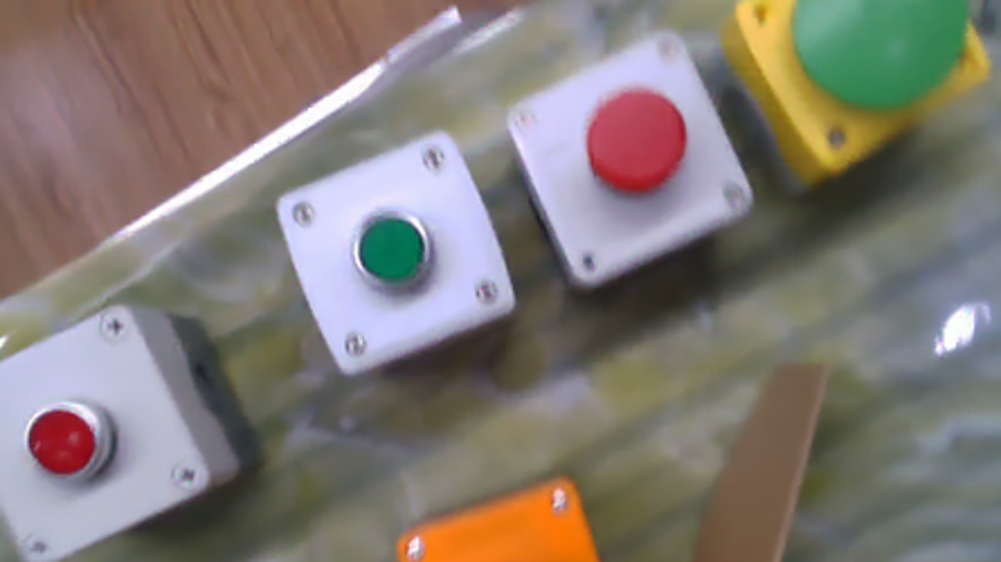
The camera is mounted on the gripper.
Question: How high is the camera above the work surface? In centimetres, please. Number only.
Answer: 44.5

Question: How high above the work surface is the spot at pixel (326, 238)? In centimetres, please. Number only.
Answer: 7.5

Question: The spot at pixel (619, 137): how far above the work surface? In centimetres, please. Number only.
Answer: 9.6

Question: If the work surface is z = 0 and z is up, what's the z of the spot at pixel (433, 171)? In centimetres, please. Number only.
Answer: 7.4

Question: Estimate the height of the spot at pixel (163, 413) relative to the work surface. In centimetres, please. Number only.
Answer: 8.2

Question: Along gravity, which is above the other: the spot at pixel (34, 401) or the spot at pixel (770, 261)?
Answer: spot at pixel (34, 401)

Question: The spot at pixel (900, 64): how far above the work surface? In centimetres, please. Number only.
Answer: 8.5

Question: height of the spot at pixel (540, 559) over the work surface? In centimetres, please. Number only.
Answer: 6.2

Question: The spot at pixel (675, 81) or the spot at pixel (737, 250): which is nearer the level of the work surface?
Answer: spot at pixel (737, 250)

